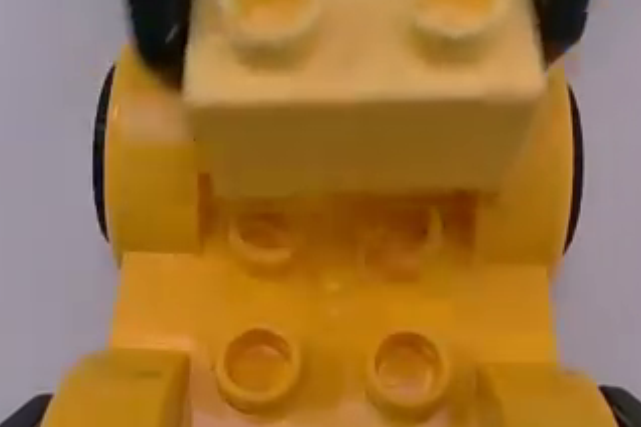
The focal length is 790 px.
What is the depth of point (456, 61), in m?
0.074
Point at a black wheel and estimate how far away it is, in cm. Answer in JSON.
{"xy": [575, 202], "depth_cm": 10.8}
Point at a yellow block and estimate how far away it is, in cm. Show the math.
Location: (365, 55)
Endpoints: (191, 14), (530, 4)
Size in the image = sqrt((530 - 191)^2 + (14 - 4)^2) = 339 px
Actual size ≈ 3.3 cm
Depth = focal length * actual size / size in the image = 790 * 3.3 / 339 = 7.7 cm
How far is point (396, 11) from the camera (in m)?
0.077
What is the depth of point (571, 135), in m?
0.099
